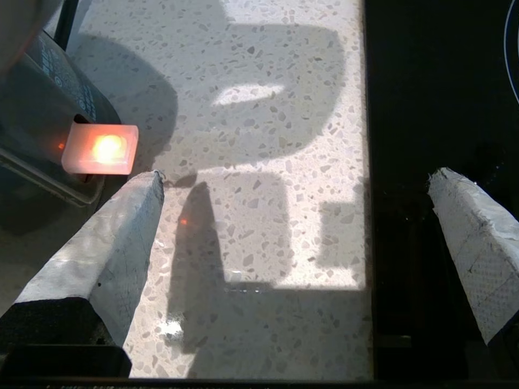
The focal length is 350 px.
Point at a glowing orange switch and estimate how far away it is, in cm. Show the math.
Position in the image: (99, 153)
Endpoints: (64, 148), (135, 150)
Size in the image = sqrt((135 - 64)**2 + (150 - 148)**2) = 71 px
Real size ~ 2.4 cm
Distance from the camera = focal length * real size / size in the image = 350 * 2.4 / 71 = 11.8 cm
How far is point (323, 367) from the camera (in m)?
0.128
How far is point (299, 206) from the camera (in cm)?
15.1
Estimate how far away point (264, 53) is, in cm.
18.4
